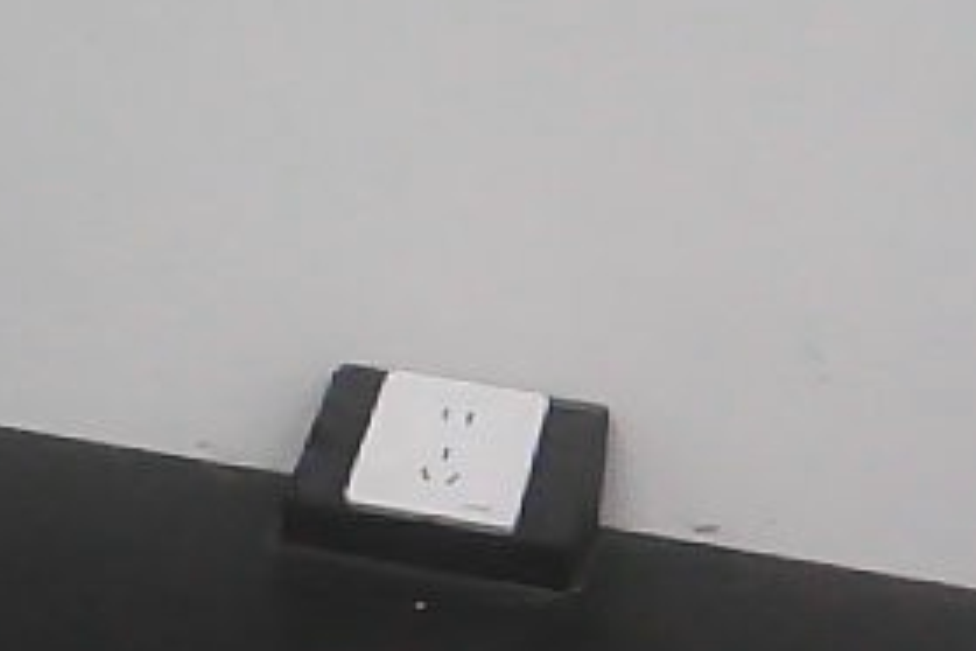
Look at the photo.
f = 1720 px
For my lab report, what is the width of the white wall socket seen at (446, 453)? 83 millimetres.
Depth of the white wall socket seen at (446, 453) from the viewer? 846 millimetres.
